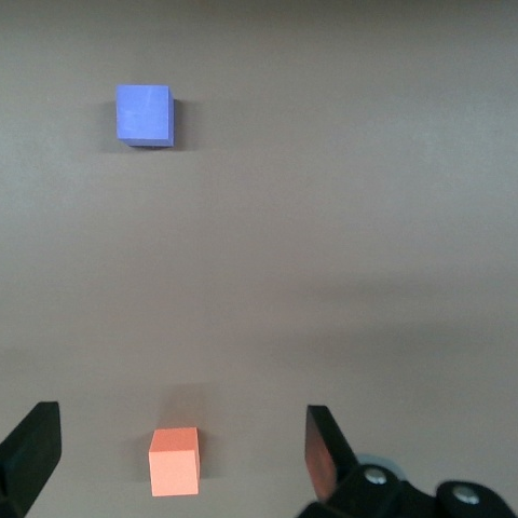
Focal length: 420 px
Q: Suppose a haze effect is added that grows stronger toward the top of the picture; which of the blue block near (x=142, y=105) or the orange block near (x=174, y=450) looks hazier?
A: The blue block.
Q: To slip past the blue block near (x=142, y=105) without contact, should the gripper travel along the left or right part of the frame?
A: Right.
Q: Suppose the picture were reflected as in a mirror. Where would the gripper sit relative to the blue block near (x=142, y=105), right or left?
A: Left.
